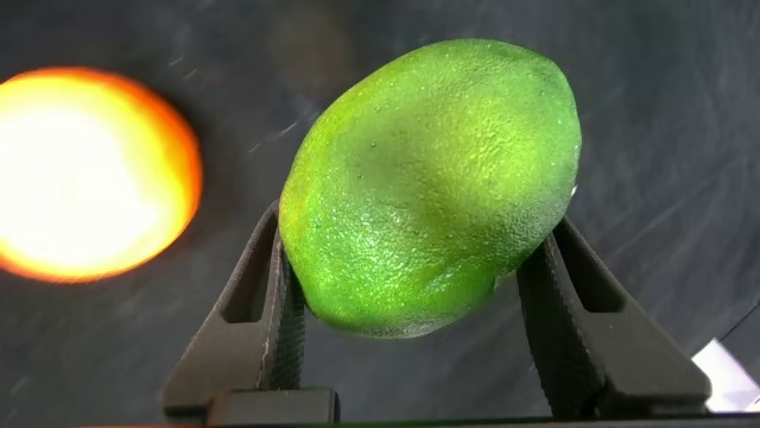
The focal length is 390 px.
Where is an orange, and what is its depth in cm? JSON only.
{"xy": [88, 172], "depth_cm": 12.2}
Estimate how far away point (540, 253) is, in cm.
8.3
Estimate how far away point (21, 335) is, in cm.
17.2
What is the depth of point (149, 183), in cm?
13.2
